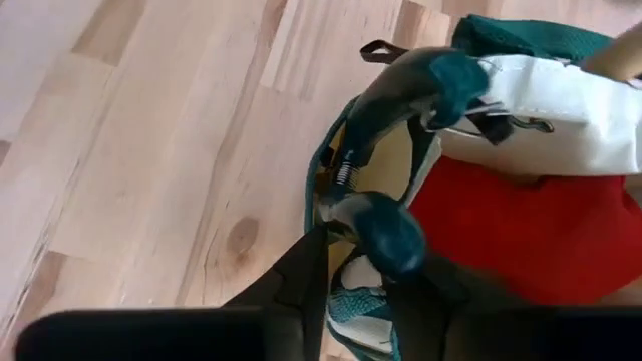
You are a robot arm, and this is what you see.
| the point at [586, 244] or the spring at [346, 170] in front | the spring at [346, 170] |
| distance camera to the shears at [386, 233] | 8.0 cm |
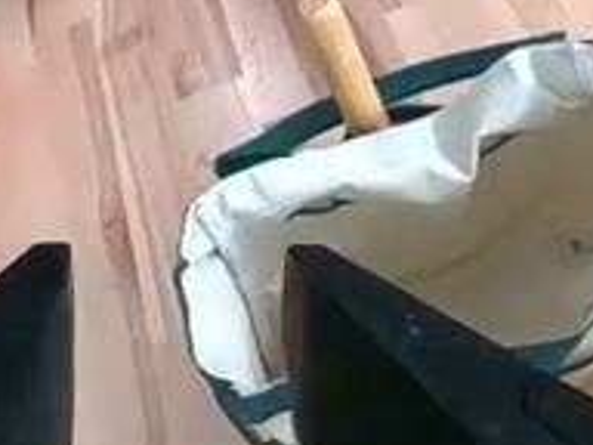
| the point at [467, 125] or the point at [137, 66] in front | the point at [467, 125] |
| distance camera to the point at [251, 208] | 40.2 cm |
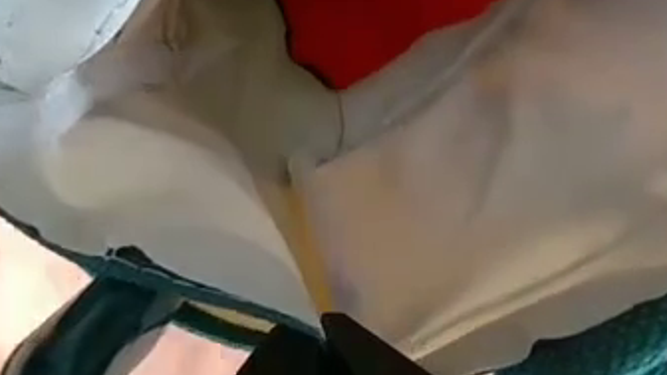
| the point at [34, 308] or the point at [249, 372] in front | the point at [249, 372] |
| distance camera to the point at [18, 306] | 25.3 cm |
